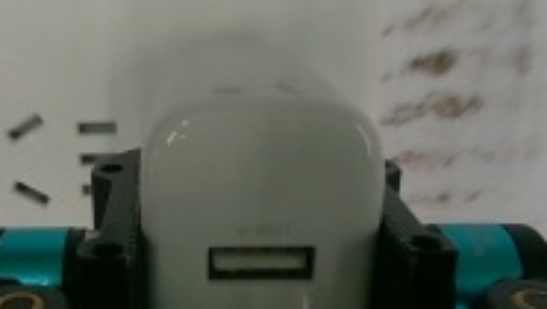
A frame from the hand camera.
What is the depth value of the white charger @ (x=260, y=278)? 3.4 in
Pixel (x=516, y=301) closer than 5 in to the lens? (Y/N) Y
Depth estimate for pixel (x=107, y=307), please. 3.1 in
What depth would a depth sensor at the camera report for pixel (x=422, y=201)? 6.7 in
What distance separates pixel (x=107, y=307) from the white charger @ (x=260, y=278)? 0.8 in
